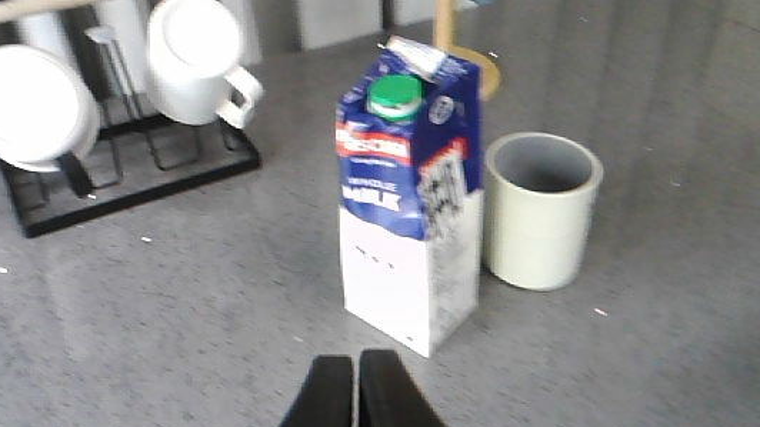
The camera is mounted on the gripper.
Q1. Scanning sideways across the image, starting from which edge, left or right, would the handle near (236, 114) turn up sooner?
A1. left

Q2. Would a small pan to the left move the handle closer to the edge of the picture?
A2. no

